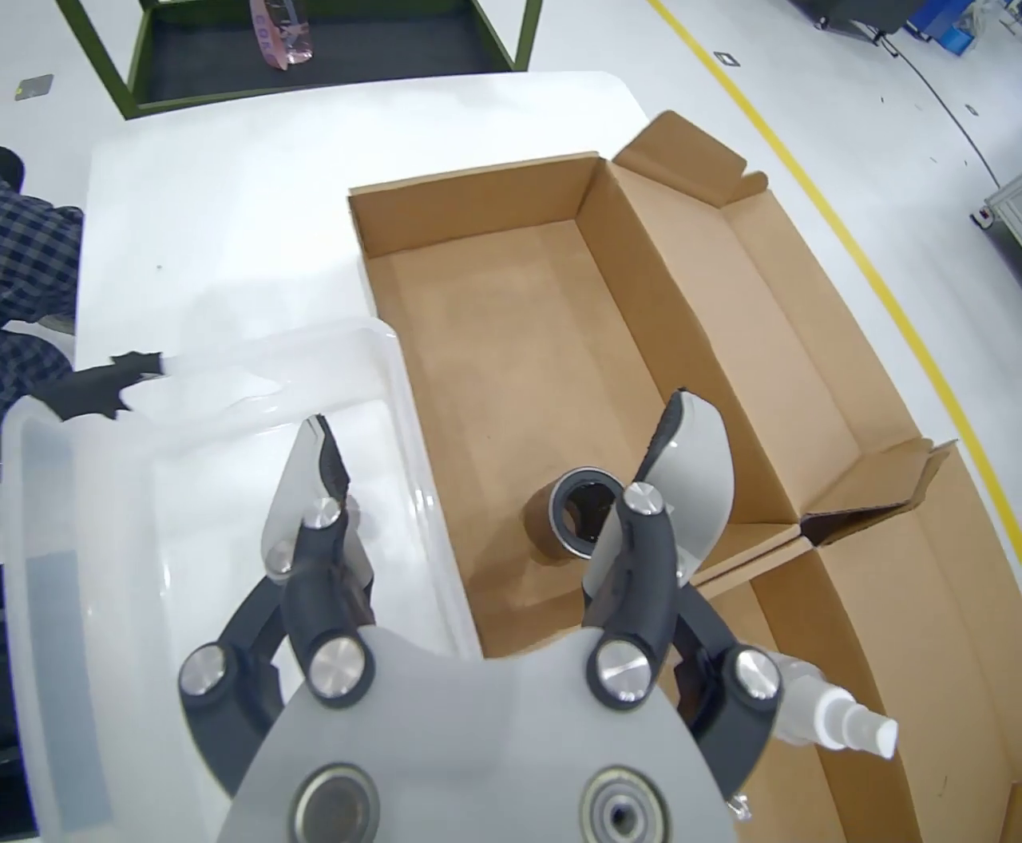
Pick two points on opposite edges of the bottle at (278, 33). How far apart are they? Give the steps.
Physical size ≈ 9.4 cm
Opposite edges: (256, 37), (308, 28)
Size in the image = √((308 − 256)² + (37 − 28)²) = 53 px
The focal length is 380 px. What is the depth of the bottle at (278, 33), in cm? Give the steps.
Distance = focal length × physical size / size in the image = 380 × 9.4 / 53 = 67.4 cm
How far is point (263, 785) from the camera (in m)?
0.04
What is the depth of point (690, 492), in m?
0.09
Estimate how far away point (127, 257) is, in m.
0.31
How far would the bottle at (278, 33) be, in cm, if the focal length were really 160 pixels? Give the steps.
Distance = focal length × physical size / size in the image = 160 × 9.4 / 53 = 28.4 cm
